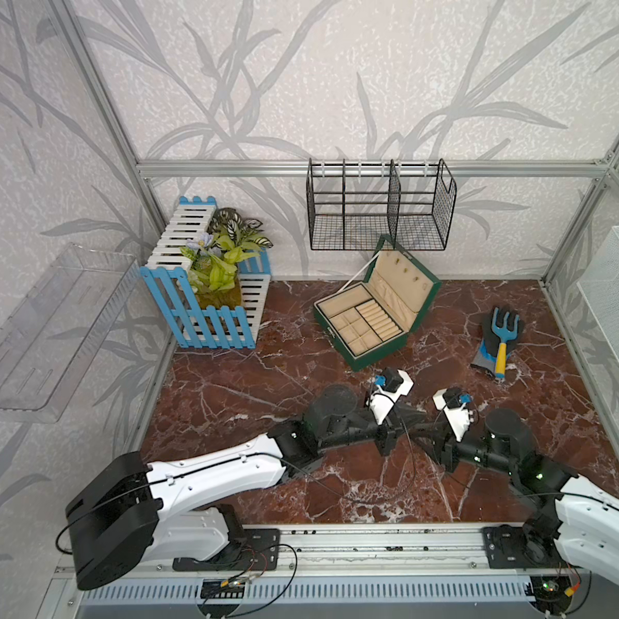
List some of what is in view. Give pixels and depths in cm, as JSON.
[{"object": "green jewelry box beige lining", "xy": [365, 321], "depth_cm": 105.2}, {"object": "artificial green plant", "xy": [213, 258], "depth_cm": 89.9}, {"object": "blue yellow garden fork", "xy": [504, 332], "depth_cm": 106.9}, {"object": "grey black garden glove", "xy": [484, 361], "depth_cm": 103.0}, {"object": "blue white picket fence planter", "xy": [166, 274], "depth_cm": 86.4}]
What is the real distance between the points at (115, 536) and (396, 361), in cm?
74.4
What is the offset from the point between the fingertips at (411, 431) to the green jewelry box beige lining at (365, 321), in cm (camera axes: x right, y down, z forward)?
-8.5, -21.8, 27.6
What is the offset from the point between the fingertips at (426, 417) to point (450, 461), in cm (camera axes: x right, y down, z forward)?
4.3, 8.0, -0.2
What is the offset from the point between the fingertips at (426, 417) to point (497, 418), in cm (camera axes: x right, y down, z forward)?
10.9, -1.3, -5.4
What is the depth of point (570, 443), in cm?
89.9
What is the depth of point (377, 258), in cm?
110.4
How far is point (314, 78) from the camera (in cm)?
82.6
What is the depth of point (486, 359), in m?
1.032
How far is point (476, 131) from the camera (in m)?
0.921
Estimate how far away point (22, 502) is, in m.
0.665
